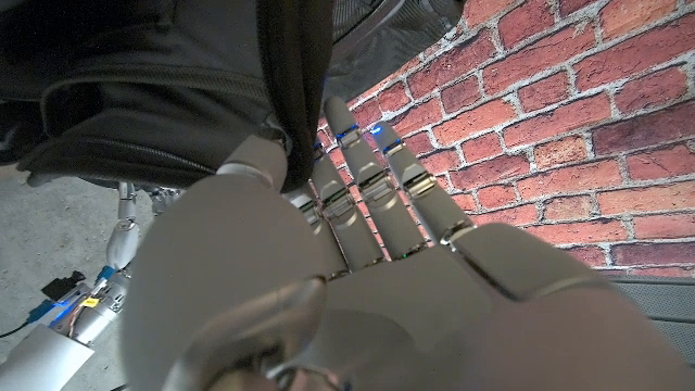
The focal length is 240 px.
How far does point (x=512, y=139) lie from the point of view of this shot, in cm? About 58.3 cm.
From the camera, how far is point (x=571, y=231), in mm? I'd estimate 610 mm.
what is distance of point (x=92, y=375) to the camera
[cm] Its depth is about 74.8 cm.
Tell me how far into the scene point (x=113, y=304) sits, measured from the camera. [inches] Depth: 14.4 in.
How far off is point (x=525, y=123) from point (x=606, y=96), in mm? I get 130 mm.
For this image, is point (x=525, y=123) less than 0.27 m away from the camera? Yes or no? no
